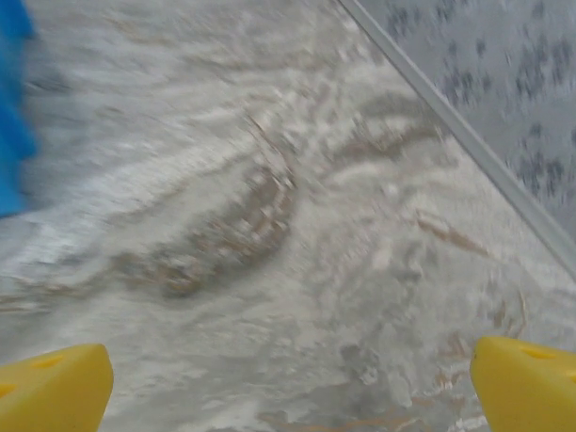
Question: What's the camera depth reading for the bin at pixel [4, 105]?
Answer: 0.200 m

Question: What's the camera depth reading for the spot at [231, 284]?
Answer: 0.195 m

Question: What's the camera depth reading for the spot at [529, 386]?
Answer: 0.073 m

